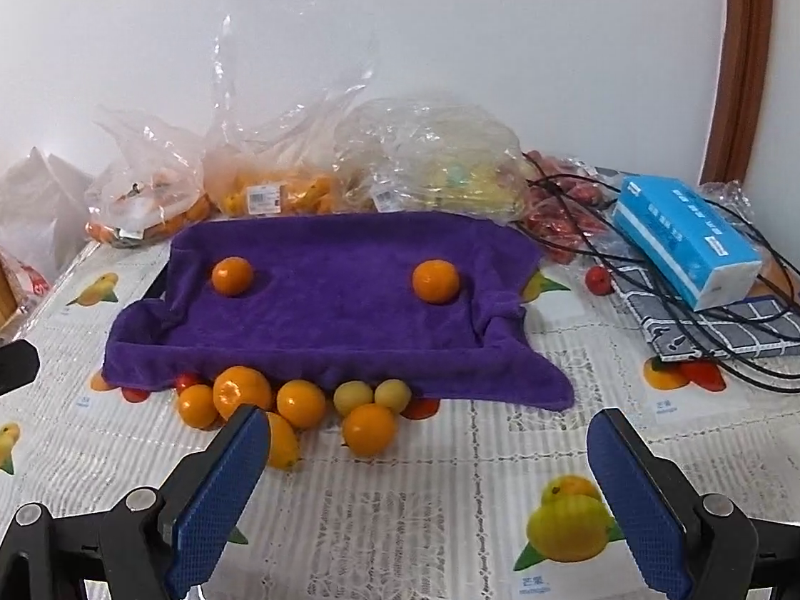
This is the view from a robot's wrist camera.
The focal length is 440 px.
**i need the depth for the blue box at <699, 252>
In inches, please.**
13.3 inches

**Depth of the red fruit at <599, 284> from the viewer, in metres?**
0.397 metres

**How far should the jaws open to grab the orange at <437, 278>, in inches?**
1.6 inches

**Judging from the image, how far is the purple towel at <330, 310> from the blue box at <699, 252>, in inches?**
13.2 inches

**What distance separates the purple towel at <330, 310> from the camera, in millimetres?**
388 millimetres

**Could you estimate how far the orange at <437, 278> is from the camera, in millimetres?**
378 millimetres

